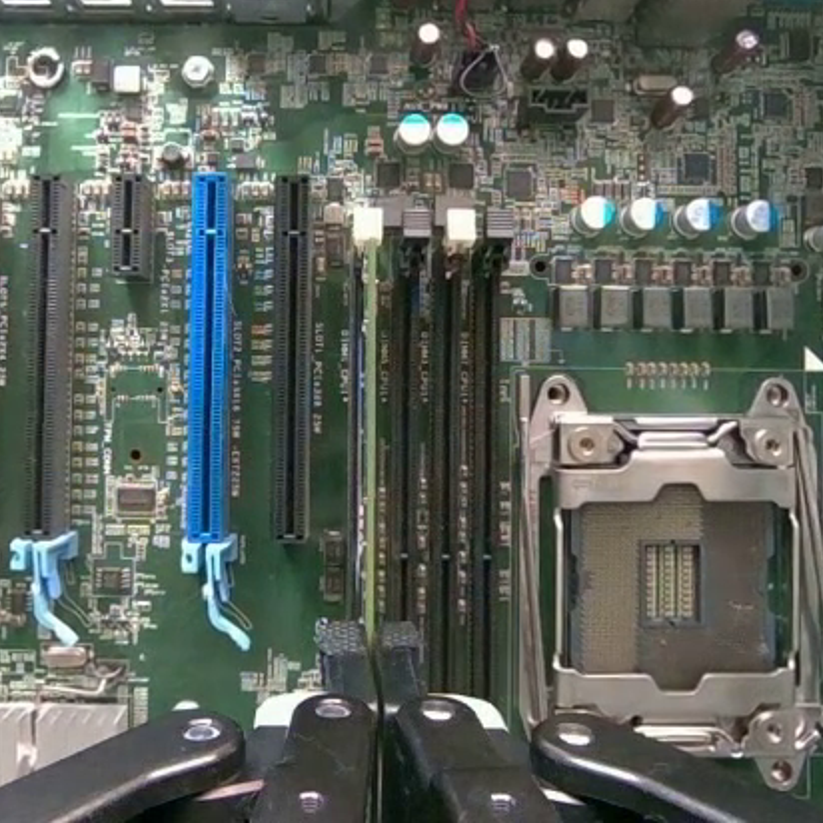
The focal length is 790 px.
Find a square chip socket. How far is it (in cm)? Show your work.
Location: (684, 614)
Endpoints: (528, 580), (805, 583)
Span in pixels = sqrt((805 - 528)^2 + (583 - 580)^2) = 277 px
Actual span ≈ 7.0 cm
Distance = focal length * actual span / span in pixels = 790 * 7.0 / 277 = 20.0 cm
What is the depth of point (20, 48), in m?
0.205
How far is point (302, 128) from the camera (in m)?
0.203
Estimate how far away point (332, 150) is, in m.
0.203
